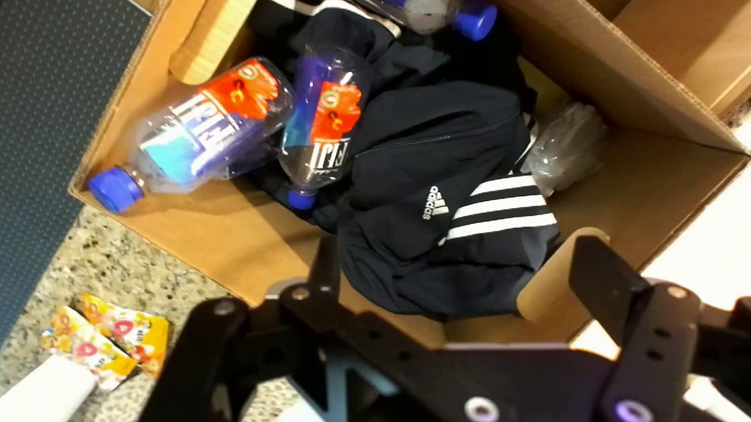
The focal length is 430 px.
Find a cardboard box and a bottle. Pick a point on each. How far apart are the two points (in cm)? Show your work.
Cardboard box: pixel (673, 156), depth: about 36.8 cm
Bottle: pixel (207, 132), depth: about 33.9 cm
Difference across the image: about 38.8 cm
Depth difference = 36.8 - 33.9 = 2.9 cm
Distance = sqrt(difference across the image^2 + depth difference^2) = sqrt(38.8^2 + 2.9^2) = 38.9 cm
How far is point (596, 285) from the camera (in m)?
0.143
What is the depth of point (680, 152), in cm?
36.3
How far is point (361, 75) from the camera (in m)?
0.403
